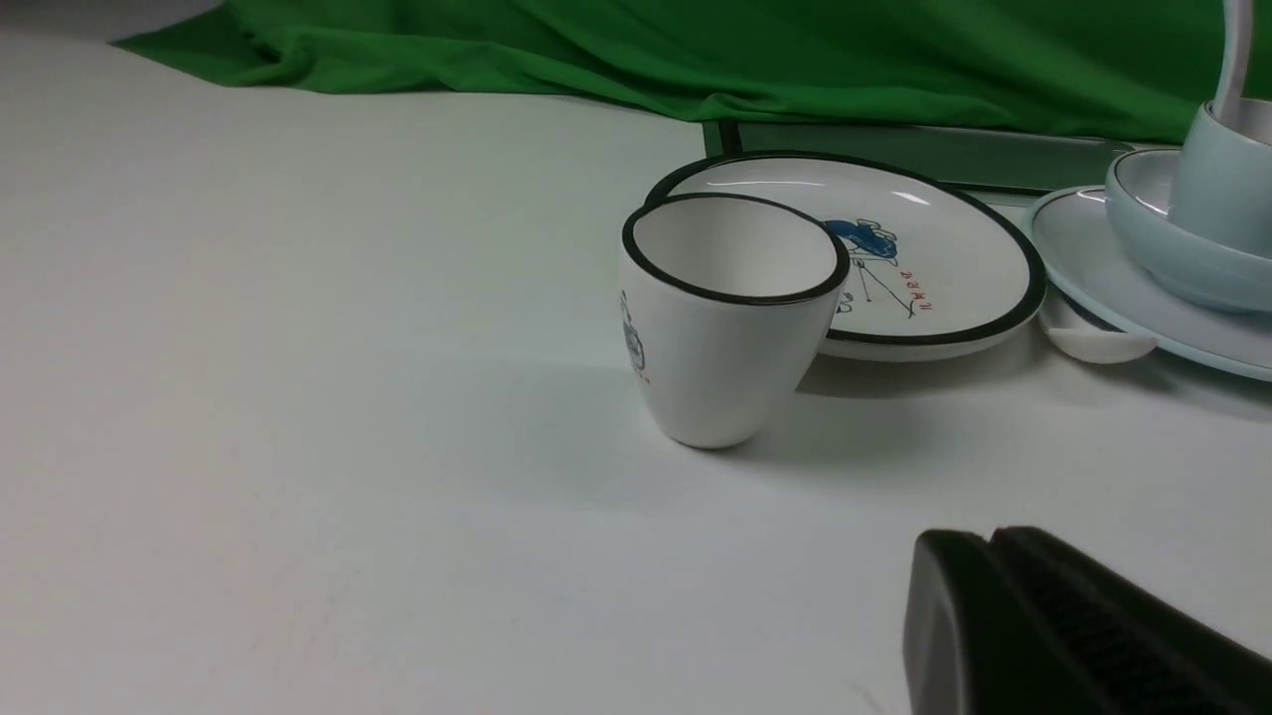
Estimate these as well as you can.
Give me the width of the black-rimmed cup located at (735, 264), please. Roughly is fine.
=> ~7 centimeters
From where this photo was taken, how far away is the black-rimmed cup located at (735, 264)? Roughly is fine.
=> ~34 centimeters
